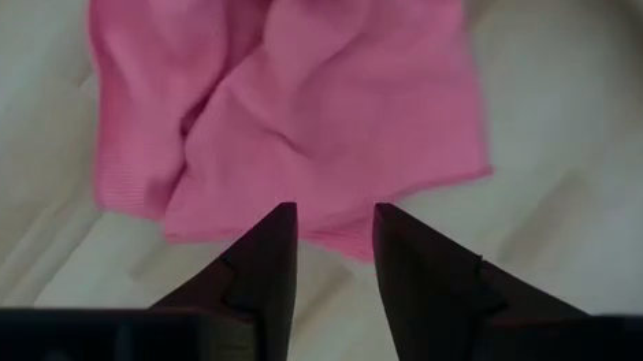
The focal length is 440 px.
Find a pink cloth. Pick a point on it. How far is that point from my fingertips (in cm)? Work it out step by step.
Where the fingertips would meet: at (341, 229), depth: about 11.0 cm
Pink cloth: at (289, 90), depth: about 20.8 cm
Forward = object depth - fingertip depth = 20.8 - 11.0 = 9.8 cm
Right of the fingertips: about -1.5 cm
Down from the fingertips: about -4.8 cm
Distance = sqrt(forward^2 + right^2 + down^2) = sqrt(9.8^2 + (-1.5)^2 + (-4.8)^2) = 11.0 cm
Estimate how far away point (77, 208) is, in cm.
23.8
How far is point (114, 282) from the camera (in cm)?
24.8
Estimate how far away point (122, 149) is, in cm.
21.5
